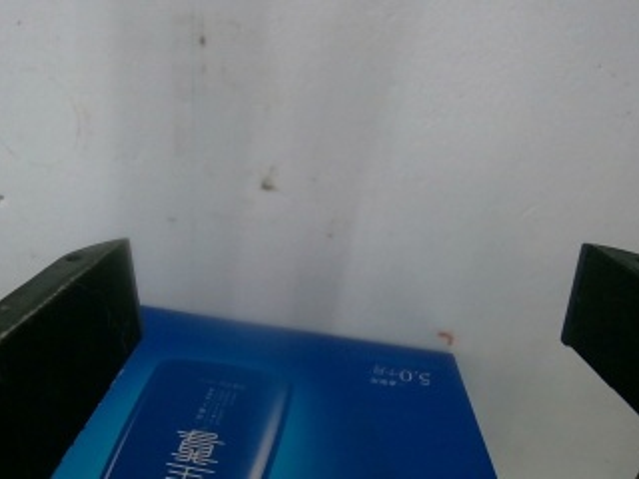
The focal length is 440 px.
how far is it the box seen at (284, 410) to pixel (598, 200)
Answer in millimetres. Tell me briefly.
187 mm or so.

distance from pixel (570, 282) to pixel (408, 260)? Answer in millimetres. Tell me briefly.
Approximately 89 mm.

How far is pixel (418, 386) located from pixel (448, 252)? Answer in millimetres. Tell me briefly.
They're about 73 mm apart.

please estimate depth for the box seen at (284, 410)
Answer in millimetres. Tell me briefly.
It's roughly 197 mm from the lens.

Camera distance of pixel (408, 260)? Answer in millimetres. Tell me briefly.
Maybe 240 mm.

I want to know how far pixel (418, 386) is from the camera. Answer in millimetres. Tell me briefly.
Close to 226 mm.

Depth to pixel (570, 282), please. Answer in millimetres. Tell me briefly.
The depth is 239 mm.

